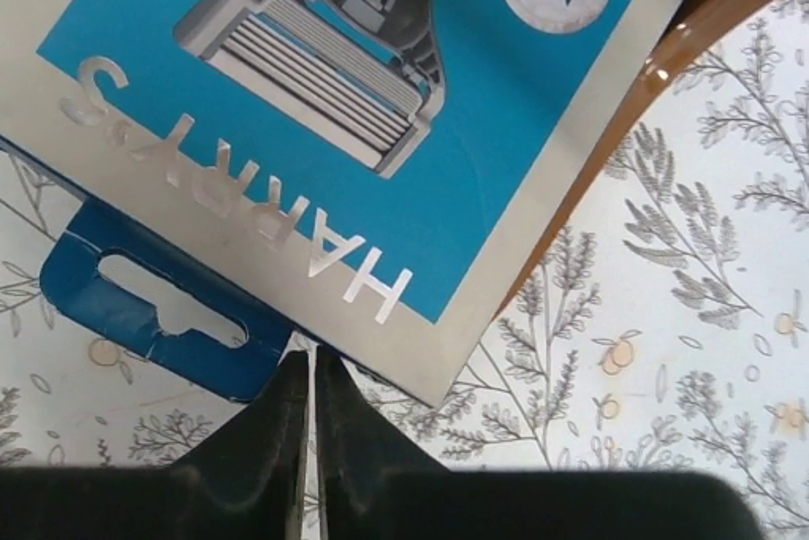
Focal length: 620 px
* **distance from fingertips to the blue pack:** 2.5 inches
